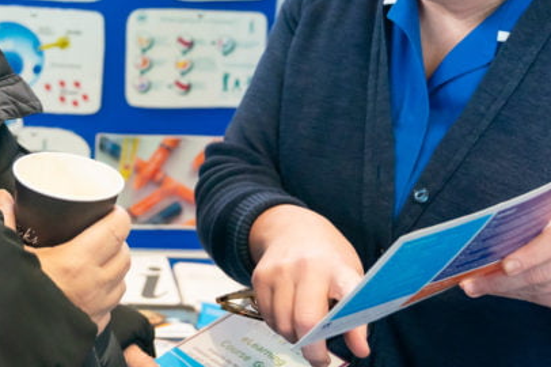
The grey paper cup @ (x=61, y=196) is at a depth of 1055 millimetres.
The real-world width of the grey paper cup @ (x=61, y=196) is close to 89 millimetres.
